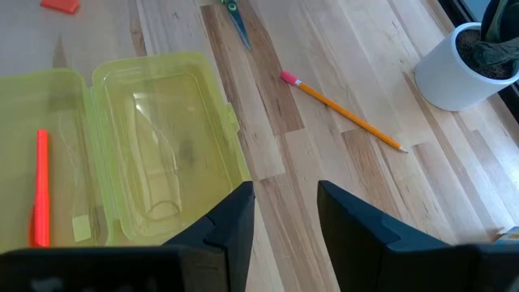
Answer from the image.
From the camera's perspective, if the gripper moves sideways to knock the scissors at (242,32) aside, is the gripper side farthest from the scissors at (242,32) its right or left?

right

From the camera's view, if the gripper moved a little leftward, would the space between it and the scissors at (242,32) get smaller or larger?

smaller

